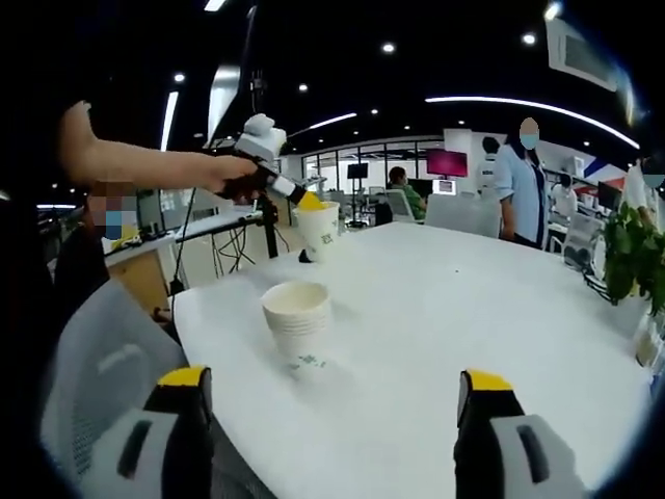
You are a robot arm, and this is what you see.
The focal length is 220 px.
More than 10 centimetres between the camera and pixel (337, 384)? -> Yes.
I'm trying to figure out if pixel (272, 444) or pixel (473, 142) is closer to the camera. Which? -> Pixel (272, 444).
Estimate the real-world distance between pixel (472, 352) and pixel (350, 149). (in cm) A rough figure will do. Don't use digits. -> Five hundred eighty centimetres.
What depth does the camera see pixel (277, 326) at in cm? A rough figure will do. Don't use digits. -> Twenty centimetres.
